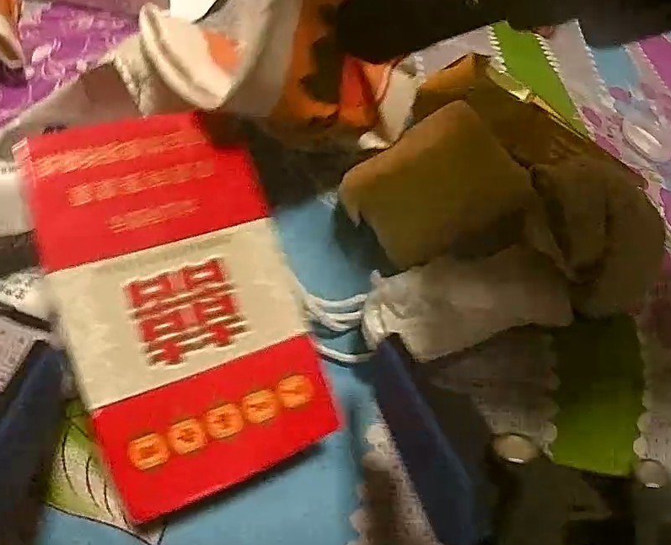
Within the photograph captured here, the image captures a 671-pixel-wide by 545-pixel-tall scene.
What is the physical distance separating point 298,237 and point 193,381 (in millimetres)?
71

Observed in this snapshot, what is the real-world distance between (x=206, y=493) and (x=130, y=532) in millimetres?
23

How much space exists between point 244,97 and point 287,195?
54 millimetres

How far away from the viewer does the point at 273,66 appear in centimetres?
12.0

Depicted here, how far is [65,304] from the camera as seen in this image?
0.09 m

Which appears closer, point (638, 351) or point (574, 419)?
point (574, 419)

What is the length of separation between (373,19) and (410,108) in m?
0.05

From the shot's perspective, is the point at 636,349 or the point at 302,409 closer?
the point at 302,409

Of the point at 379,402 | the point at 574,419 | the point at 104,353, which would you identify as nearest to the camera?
the point at 104,353

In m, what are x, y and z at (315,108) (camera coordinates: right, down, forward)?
(-0.005, -0.045, 0.138)

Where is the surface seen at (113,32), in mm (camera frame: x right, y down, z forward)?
(-96, -107, 197)

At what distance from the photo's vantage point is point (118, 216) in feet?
0.34

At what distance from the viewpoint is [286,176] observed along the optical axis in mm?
175

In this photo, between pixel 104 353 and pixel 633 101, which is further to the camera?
pixel 633 101

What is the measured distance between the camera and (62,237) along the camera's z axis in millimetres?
96

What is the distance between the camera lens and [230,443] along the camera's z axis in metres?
0.11

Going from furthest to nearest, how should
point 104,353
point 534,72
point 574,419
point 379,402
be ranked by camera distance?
1. point 534,72
2. point 574,419
3. point 379,402
4. point 104,353

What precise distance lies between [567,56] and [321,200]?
10.50 inches

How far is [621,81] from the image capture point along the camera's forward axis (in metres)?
0.33

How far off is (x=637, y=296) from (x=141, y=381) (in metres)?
0.17

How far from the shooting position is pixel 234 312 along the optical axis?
0.376 ft

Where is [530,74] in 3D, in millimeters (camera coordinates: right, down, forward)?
(127, -117, 291)

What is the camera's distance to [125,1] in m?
0.21
